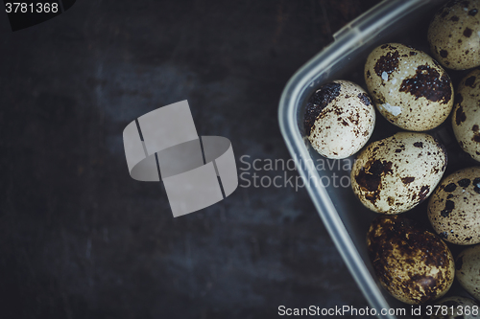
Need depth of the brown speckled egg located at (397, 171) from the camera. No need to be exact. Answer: roughly 4in
